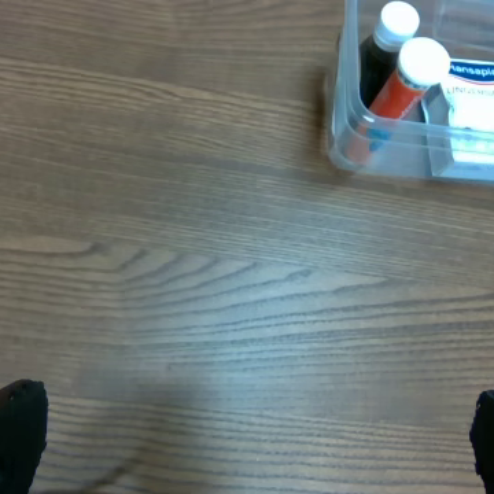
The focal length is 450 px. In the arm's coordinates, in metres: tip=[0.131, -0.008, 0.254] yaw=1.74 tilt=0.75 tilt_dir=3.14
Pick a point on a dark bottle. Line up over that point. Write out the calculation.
Dark bottle: at (398, 19)
Where the gripper would land: (202, 383)
Gap right in the image ≈ 0.127 m
Gap up in the image ≈ 0.258 m
Image right, in the arm's axes = (cos(yaw), sin(yaw)) = (cos(1.74), sin(1.74)) = (-0.168, 0.986)
Image up, in the arm's axes = (-sin(yaw), cos(yaw)) = (-0.986, -0.168)
Move = gap right × image right + gap up × image up = 0.127 × (-0.168, 0.986) + 0.258 × (-0.986, -0.168) = (-0.276, 0.082) m
Goal = tip + move = (0.131, -0.008) + (-0.276, 0.082) = (-0.145, 0.074) m
Length of the move = √((-0.276)² + 0.082²) = 0.288 m
Lined up to begin with (within 0.02 m)? 0.288 ≥ 0.02, so no
